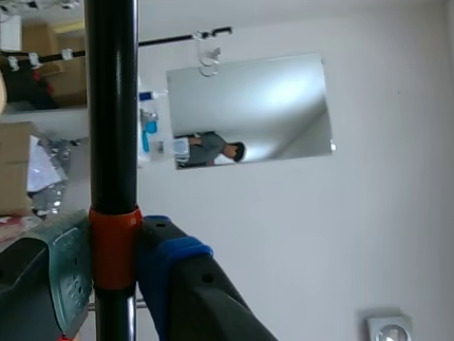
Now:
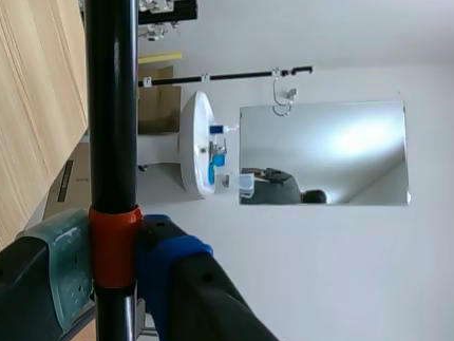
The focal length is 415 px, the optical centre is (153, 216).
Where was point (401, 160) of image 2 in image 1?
[324, 111]
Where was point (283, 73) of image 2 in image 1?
[204, 35]
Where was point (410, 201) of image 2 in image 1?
[334, 149]
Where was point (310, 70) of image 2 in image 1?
[230, 30]
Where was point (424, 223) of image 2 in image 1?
[348, 169]
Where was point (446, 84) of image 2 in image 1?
[358, 34]
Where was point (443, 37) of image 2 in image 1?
out of view
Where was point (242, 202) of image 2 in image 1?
[178, 167]
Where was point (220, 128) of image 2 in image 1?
[148, 94]
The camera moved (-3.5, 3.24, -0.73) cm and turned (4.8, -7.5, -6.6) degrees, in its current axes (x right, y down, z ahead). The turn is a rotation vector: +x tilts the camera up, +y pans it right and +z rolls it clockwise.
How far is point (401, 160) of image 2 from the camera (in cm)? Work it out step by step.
In image 1: (324, 111)
Lens distortion: small
Without the rotation = (324, 111) rotated by (-4.8, 7.5, 6.6) degrees = (398, 166)
Disparity in y = 166 - 160 = 6 px, too small to triangulate
Depth ~ 230.3 cm
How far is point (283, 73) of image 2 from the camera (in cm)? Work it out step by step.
In image 1: (204, 35)
Lens distortion: small
Without the rotation = (204, 35) rotated by (-4.8, 7.5, 6.6) degrees = (276, 81)
Disparity in y = 81 - 73 = 8 px, too small to triangulate
Depth ~ 170.1 cm
